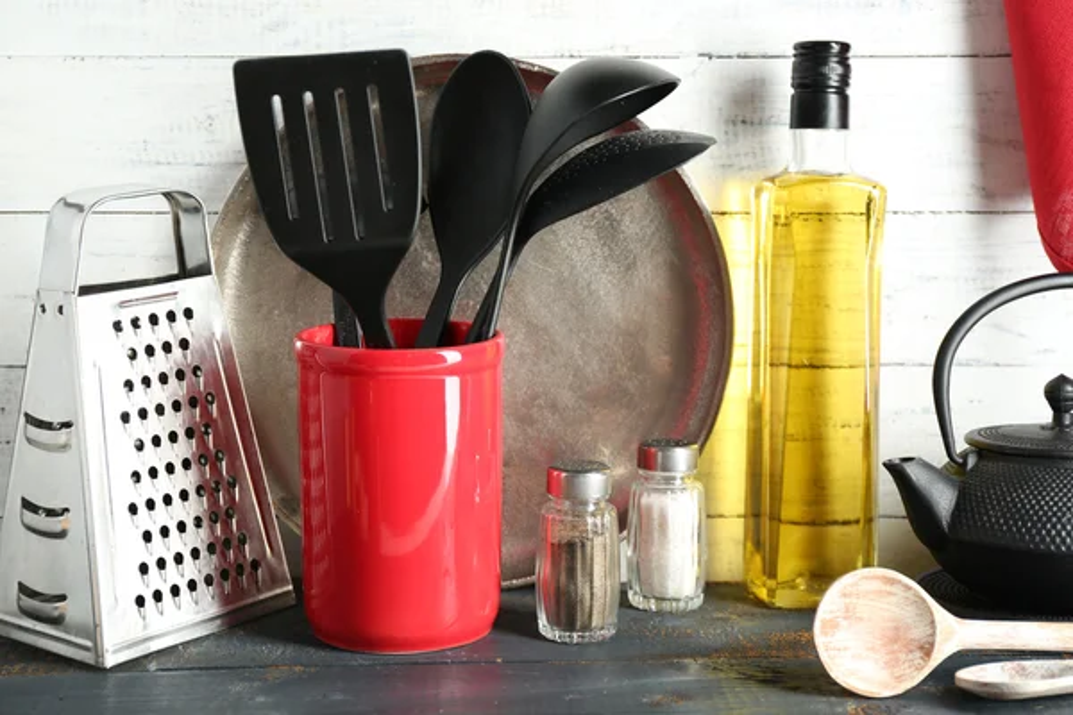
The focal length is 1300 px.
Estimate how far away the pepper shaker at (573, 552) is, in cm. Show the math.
Endpoints: (579, 460), (579, 644)
Physical size: about 13.2 cm
Apparent size = 644 - 460 = 184 px
Depth = focal length * physical size / apparent size = 1300 * 13.2 / 184 = 93.3 cm
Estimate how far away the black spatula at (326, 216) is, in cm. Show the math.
Endpoints: (337, 53), (371, 348)
Physical size: about 20.0 cm
Apparent size = sqrt((371 - 337)^2 + (348 - 53)^2) = 297 px
Depth = focal length * physical size / apparent size = 1300 * 20.0 / 297 = 87.5 cm
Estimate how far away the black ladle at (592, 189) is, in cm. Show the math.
Endpoints: (467, 342), (705, 136)
Physical size: about 22.1 cm
Apparent size = sqrt((705 - 467)^2 + (342 - 136)^2) = 315 px
Depth = focal length * physical size / apparent size = 1300 * 22.1 / 315 = 91.2 cm
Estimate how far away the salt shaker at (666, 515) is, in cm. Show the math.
Endpoints: (666, 439), (666, 612)
Physical size: about 13.2 cm
Apparent size = 612 - 439 = 173 px
Depth = focal length * physical size / apparent size = 1300 * 13.2 / 173 = 99.2 cm
